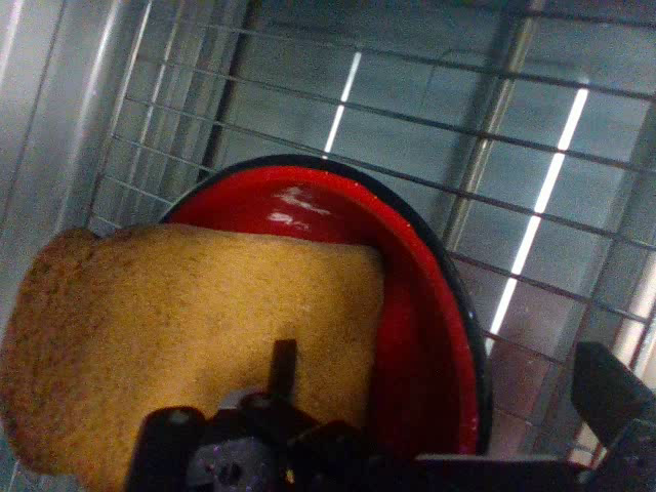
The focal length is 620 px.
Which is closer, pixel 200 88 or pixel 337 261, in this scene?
pixel 337 261

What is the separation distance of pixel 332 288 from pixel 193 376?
0.060m

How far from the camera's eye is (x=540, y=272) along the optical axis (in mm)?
272

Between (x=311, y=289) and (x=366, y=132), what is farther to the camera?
(x=366, y=132)

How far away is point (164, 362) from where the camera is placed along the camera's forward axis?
0.226 m

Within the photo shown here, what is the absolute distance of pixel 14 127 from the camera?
308mm

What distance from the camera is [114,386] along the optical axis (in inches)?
8.88

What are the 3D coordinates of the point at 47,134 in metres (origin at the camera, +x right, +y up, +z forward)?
(-0.143, 0.057, 0.320)

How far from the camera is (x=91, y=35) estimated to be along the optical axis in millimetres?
318

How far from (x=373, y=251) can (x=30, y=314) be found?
132mm

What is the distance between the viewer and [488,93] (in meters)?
0.287

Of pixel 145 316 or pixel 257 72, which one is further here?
pixel 257 72

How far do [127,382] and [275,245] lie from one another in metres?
0.073

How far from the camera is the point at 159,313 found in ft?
0.749

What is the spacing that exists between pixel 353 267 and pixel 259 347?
47 millimetres

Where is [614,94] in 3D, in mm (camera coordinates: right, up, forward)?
(119, 63, 261)

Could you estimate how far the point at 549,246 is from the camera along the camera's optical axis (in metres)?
0.271

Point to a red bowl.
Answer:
(431, 338)
